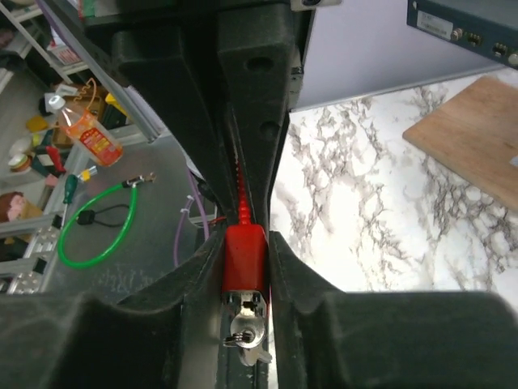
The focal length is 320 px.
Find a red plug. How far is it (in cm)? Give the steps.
Position in the image: (245, 239)
Edges: (226, 231), (264, 233)
Size in the image = √((264 − 226)² + (233 − 231)²) = 38 px
True size ≈ 1.6 cm
Depth = focal length × true size ÷ size in the image = 320 × 1.6 ÷ 38 = 13.5 cm
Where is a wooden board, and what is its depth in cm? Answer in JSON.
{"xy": [470, 134], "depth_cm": 58.6}
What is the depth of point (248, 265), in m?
0.126
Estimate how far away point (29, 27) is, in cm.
213.3
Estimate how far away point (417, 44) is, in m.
0.678
